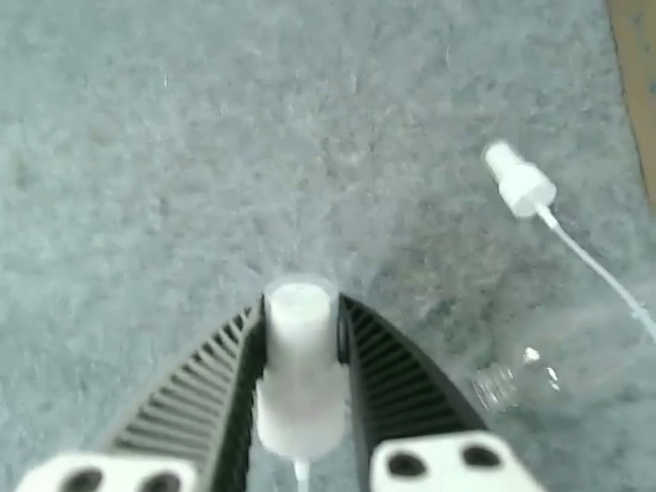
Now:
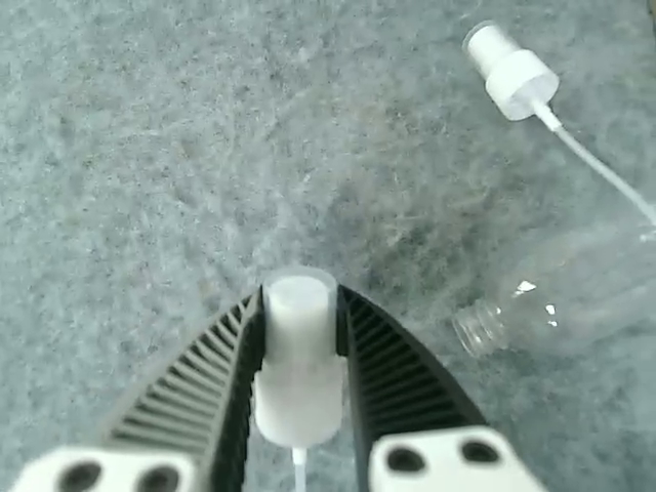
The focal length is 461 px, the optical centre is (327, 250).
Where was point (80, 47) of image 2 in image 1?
[178, 143]
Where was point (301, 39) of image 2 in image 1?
[352, 144]
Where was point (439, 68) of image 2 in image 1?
[462, 171]
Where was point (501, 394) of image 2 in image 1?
[511, 443]
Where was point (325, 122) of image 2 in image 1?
[370, 210]
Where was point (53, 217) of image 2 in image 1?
[149, 278]
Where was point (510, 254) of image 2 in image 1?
[520, 325]
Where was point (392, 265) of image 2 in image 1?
[422, 332]
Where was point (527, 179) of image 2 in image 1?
[534, 264]
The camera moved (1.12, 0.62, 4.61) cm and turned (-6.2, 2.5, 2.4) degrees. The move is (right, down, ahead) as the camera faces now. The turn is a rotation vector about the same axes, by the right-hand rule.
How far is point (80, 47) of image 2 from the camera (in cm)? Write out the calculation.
Match in image 1: (178, 143)
Lens distortion: small
Corrected for the turn = (178, 143) rotated by (6.2, -2.5, -2.4) degrees = (145, 94)
Parallax in x = 145 - 80 = 65 px
Pixels from centre = 145 - 327 = -182 px
Depth = (focal length * move right - pixels from centre * move ahead) / parallax = (461 * 1.12 - (-182) * 4.61) / 65 = (516.32 - (-839.02)) / 65 = 1355.34 / 65 = 20.9 cm
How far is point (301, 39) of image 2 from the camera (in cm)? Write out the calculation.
Match in image 1: (352, 144)
Lens distortion: small
Corrected for the turn = (352, 144) rotated by (6.2, -2.5, -2.4) degrees = (327, 90)
Parallax in y = 90 - 39 = 51 px
Pixels from centre = 90 - 250 = -160 px
Depth = (focal length * move down - pixels from centre * move ahead) / parallax = (461 * 0.62 - (-160) * 4.61) / 51 = (285.82 - (-737.6)) / 51 = 1023.42 / 51 = 20.1 cm
